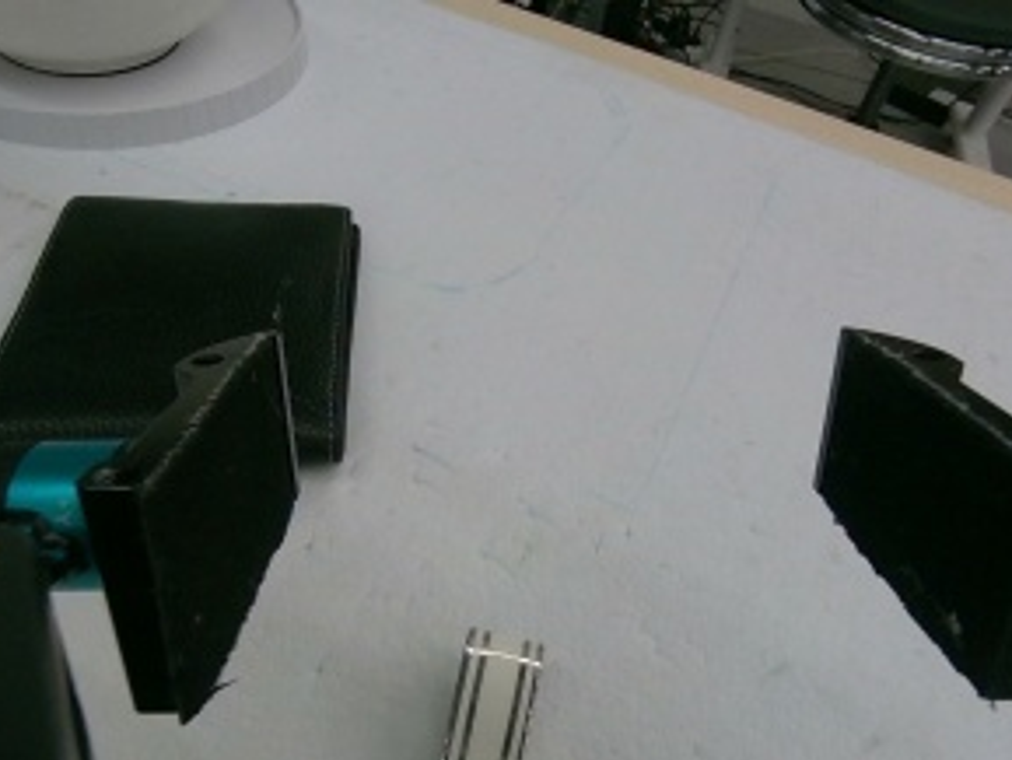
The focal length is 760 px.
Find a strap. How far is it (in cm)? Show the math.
Pixel: (491, 737)
Edges: (449, 732), (525, 748)
Apparent size = sqrt((525 - 449)**2 + (748 - 732)**2) = 78 px
Physical size ~ 1.6 cm
Depth = focal length * physical size / apparent size = 760 * 1.6 / 78 = 15.6 cm
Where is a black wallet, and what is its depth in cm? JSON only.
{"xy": [155, 323], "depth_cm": 22.0}
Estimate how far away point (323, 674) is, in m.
0.179
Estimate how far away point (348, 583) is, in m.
0.195
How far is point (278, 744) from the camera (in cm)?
16.8
